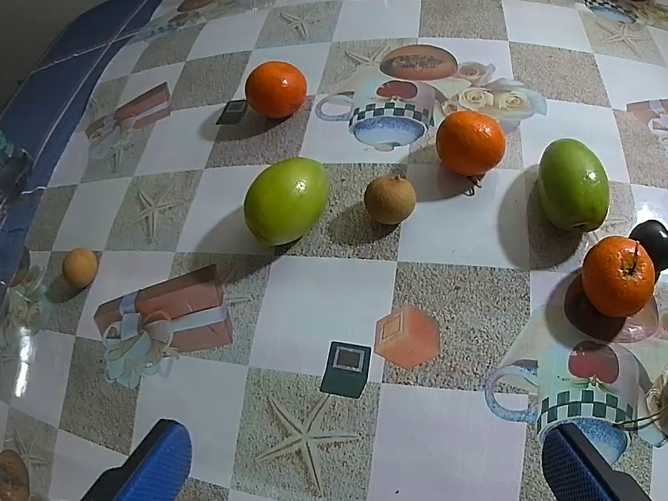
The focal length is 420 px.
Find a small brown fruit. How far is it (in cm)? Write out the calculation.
Position in the image: (388, 198)
Edge pixels: (364, 200), (416, 200)
Size in pixels = 416 - 364 = 52 px
True size ≈ 2.5 cm
Depth = focal length · true size / size in pixels = 420 · 2.5 / 52 = 20.2 cm
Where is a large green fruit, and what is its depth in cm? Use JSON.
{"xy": [571, 173], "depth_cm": 17.4}
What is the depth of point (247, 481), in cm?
18.1
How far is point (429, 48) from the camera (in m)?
0.261
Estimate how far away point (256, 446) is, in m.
0.186
